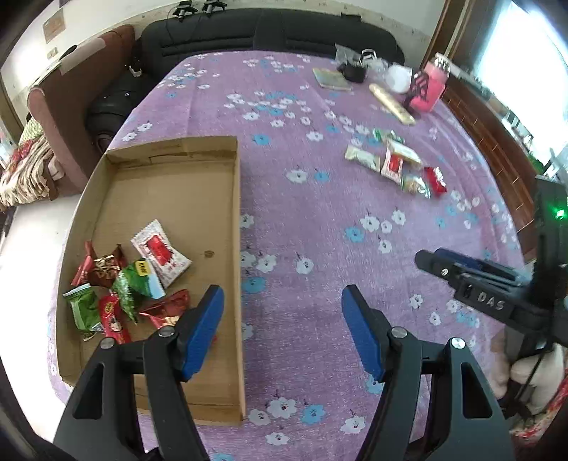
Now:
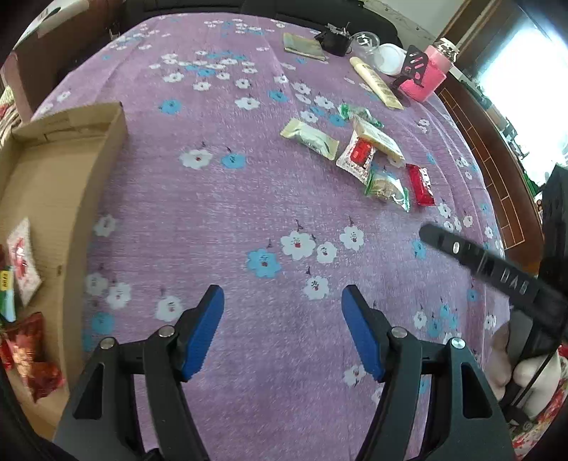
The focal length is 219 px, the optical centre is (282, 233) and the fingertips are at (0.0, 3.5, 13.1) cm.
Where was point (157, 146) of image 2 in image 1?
[265, 168]
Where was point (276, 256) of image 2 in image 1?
[360, 230]
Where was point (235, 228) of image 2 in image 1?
[334, 215]
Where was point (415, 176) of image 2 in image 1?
[431, 174]
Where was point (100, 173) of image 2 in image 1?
[238, 186]
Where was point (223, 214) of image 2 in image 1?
[325, 208]
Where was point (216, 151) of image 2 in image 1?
[308, 170]
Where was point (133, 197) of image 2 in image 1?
[261, 201]
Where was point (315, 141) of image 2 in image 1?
[366, 160]
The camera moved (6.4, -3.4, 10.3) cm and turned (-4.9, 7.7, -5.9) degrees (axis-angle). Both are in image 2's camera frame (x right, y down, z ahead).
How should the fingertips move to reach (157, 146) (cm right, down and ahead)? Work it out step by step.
Match in image 1: (265, 168)
Lens distortion: too large to triangulate
Estimated depth ≈ 16.1 cm
Right of the camera ≈ -11.2 cm
Down from the camera ≈ -7.8 cm
From the fingertips = (right, down, depth) - fingertips = (-11.2, -7.8, 16.1) - (0.0, 3.5, 13.1) = (-11.2, -11.3, 3.0) cm
Between the fingers? no
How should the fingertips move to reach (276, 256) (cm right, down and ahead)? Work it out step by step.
Match in image 1: (360, 230)
Lens distortion: too large to triangulate
Estimated depth ≈ 15.6 cm
Right of the camera = (x - centre x) * depth / focal length = (276 - 282) * 15.6 / 219 = -0.4 cm
Down from the camera = (y - centre y) * depth / focal length = (256 - 233) * 15.6 / 219 = 1.6 cm
From the fingertips = (right, down, depth) - fingertips = (-0.4, 1.6, 15.6) - (0.0, 3.5, 13.1) = (-0.4, -1.9, 2.5) cm
Between the fingers? no
